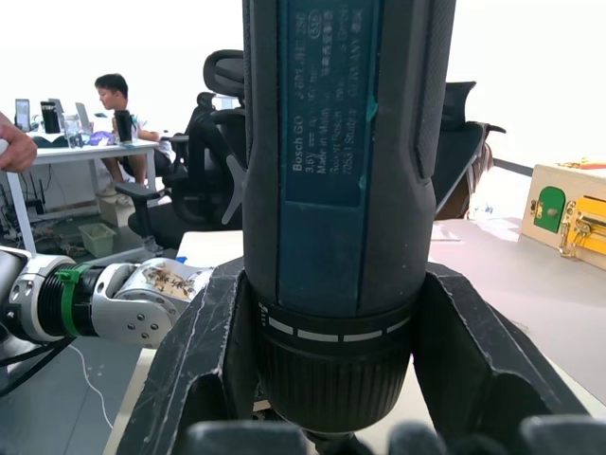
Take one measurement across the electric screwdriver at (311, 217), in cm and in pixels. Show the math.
Actual size ≈ 3.5 cm
Edges: (243, 217), (433, 218)
Size in the image = √((433 − 243)² + (218 − 217)²) = 190 px
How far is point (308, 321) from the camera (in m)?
0.07
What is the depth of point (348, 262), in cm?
6.5
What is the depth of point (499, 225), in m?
0.73
